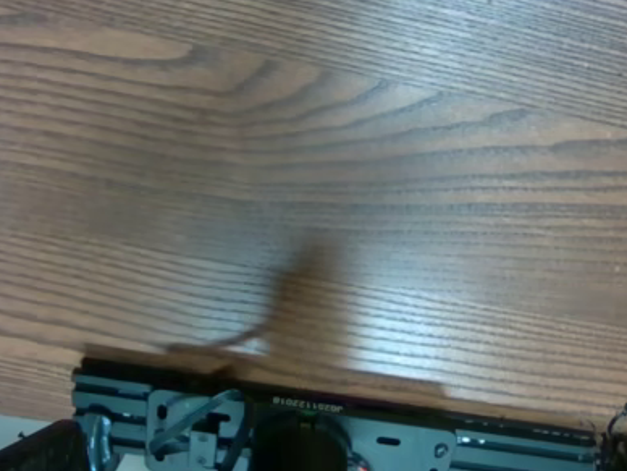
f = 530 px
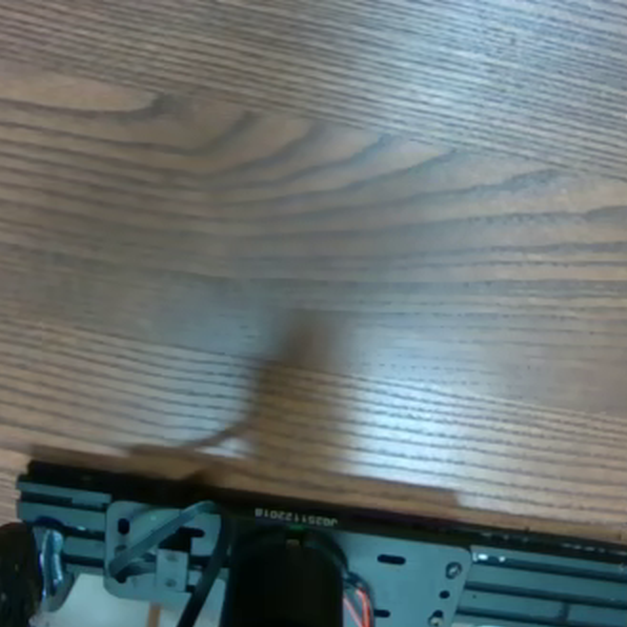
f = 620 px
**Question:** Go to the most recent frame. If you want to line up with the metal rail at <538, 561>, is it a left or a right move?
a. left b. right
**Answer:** b. right

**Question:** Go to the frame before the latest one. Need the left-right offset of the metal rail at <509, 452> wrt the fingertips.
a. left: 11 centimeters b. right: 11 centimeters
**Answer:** b. right: 11 centimeters

